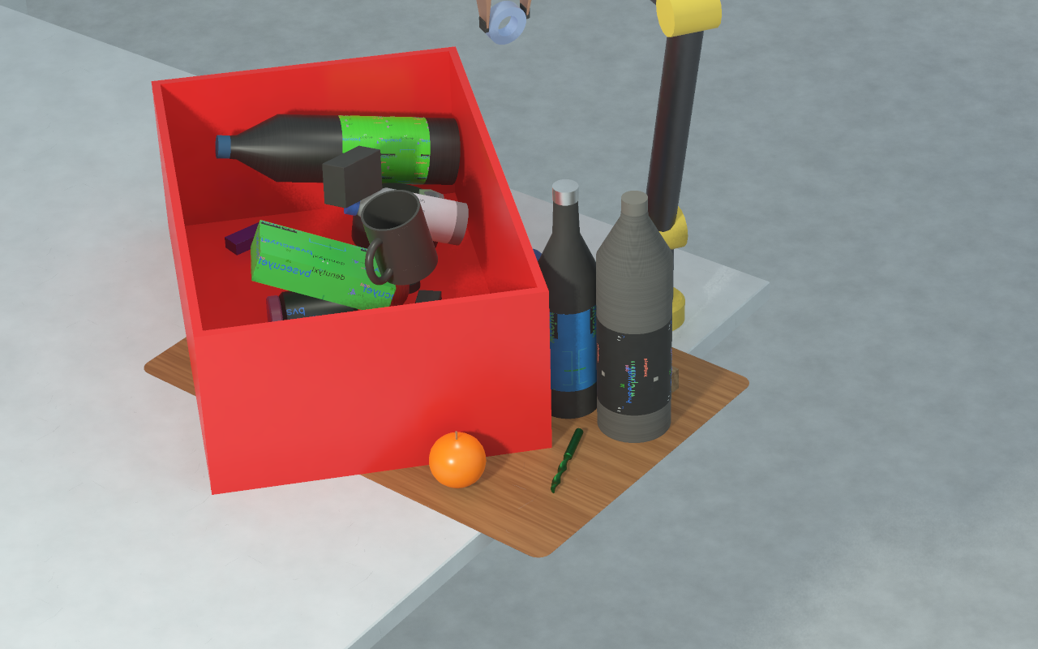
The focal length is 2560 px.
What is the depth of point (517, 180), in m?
5.182
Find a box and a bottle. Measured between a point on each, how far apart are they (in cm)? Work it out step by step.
Box: pixel (315, 267), depth ~ 306.4 cm
Bottle: pixel (336, 135), depth ~ 328.4 cm
Offset in the image plane ~ 17.4 cm
Depth offset = 328.4 - 306.4 = 22.0 cm
Total distance = sqrt(offset in the image plane**2 + depth offset**2) = sqrt(17.4**2 + 22.0**2) = 28.0 cm
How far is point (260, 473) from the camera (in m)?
2.940
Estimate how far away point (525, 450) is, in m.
2.997
